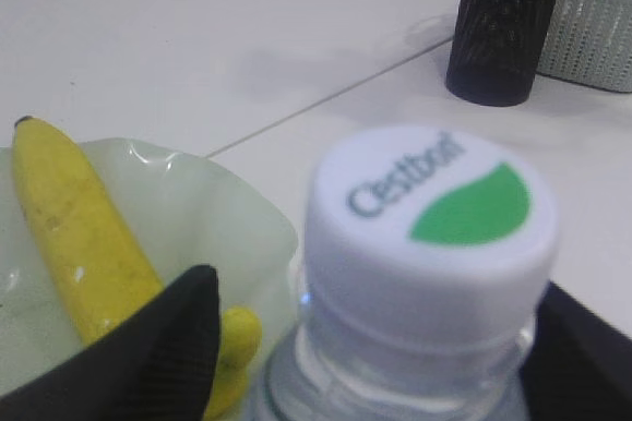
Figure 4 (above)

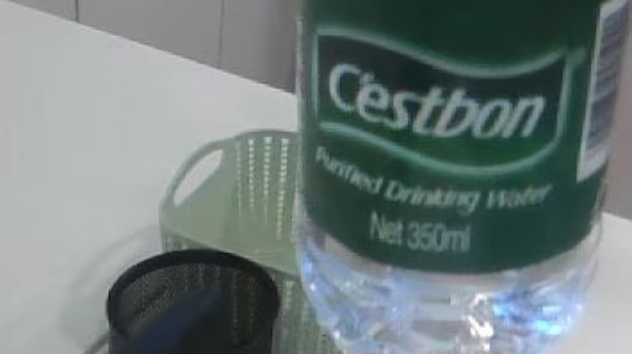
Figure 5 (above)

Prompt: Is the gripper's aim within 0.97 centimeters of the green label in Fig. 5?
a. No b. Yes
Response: a

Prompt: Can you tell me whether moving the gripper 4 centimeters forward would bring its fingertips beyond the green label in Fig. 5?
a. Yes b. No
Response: b

